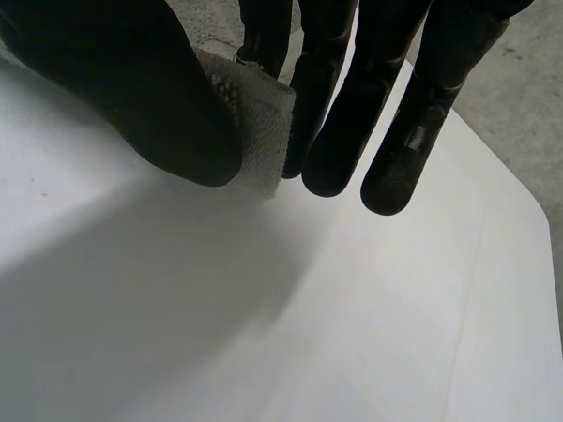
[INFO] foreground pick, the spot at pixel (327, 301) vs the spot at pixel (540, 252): the spot at pixel (327, 301)
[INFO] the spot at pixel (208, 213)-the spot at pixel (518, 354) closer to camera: the spot at pixel (208, 213)
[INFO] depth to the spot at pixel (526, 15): 51.2cm
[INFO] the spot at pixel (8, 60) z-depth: 17.2cm
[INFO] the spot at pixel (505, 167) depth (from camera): 59.8cm
